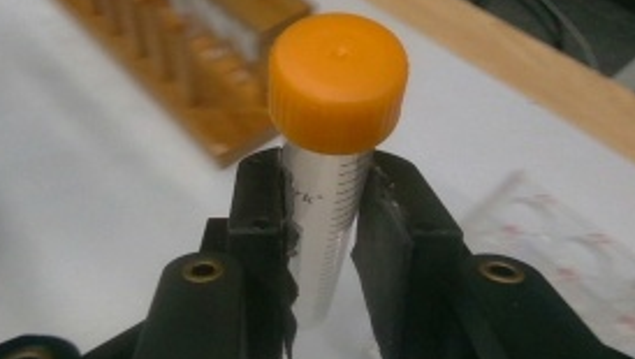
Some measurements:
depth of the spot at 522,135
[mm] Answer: 339 millimetres
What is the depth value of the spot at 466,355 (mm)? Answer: 74 millimetres
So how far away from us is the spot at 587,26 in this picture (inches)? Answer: 60.7 inches
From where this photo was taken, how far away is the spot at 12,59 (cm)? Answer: 33.3 centimetres
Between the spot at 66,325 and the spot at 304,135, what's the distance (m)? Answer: 0.217 metres
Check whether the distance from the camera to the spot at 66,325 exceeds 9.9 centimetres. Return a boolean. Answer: true
